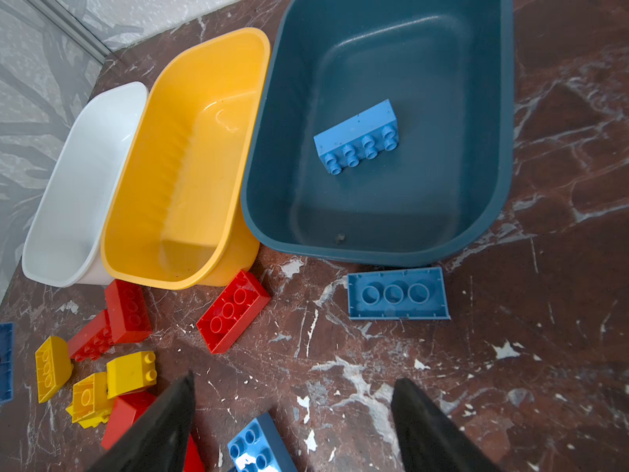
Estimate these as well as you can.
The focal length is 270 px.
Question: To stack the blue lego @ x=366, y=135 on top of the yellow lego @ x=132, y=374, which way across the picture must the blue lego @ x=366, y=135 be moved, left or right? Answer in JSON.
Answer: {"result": "left"}

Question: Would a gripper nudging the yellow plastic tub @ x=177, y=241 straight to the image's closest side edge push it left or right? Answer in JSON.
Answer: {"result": "left"}

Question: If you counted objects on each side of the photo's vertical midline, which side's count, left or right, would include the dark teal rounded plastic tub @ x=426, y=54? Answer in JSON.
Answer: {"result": "right"}

